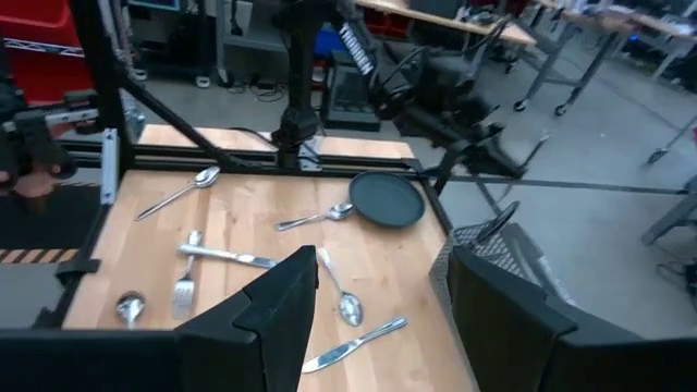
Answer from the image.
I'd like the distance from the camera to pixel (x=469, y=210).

2.3 metres

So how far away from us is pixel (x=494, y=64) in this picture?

4.6 metres

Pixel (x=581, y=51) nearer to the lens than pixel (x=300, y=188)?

no

